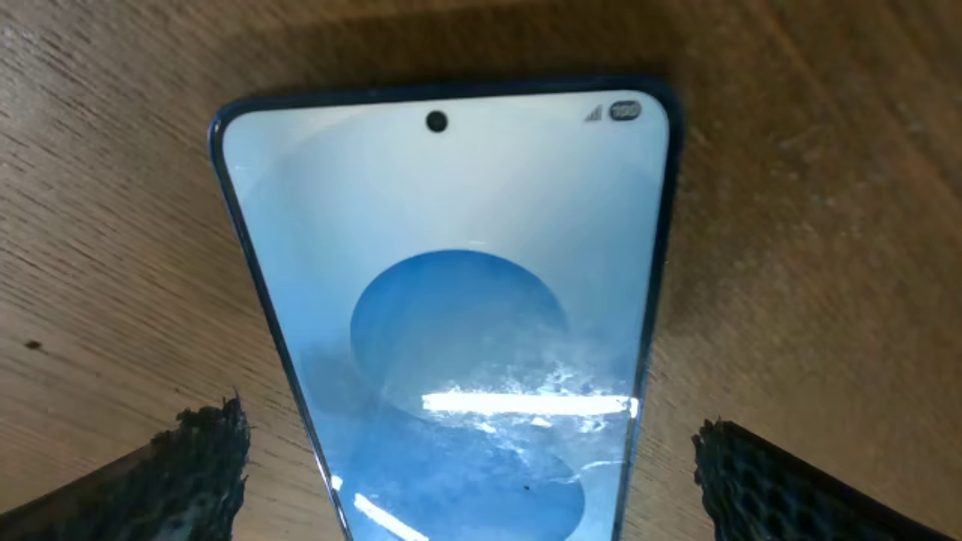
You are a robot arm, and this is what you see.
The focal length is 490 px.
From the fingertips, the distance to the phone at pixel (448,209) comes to 0.046 meters.
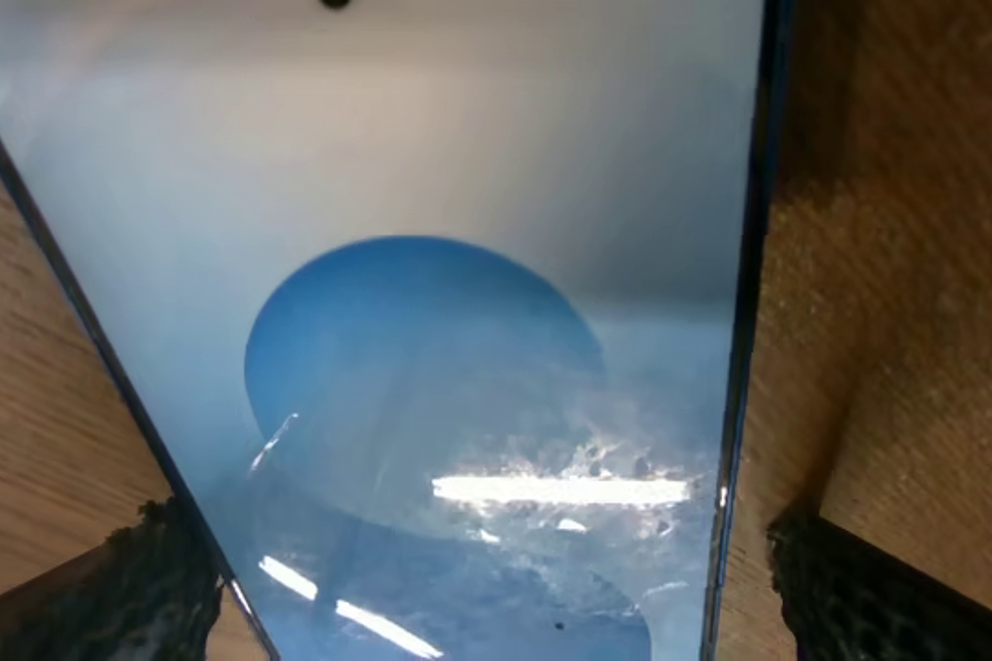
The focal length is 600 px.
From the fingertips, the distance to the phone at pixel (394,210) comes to 0.056 meters.
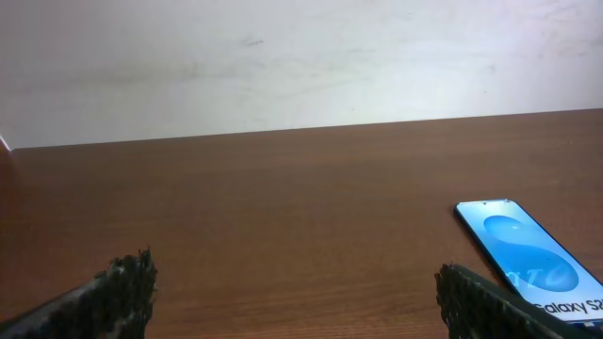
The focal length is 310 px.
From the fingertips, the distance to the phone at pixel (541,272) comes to 0.302 meters.
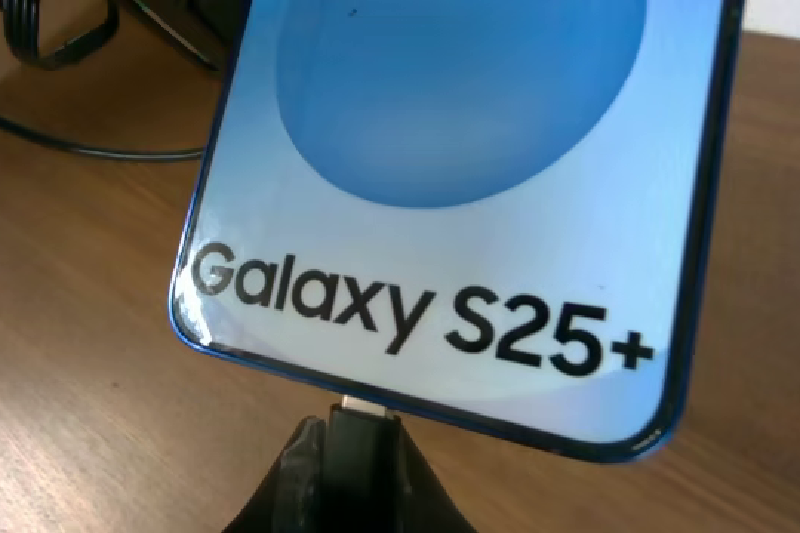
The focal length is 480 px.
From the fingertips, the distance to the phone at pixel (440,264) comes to 0.044 meters.
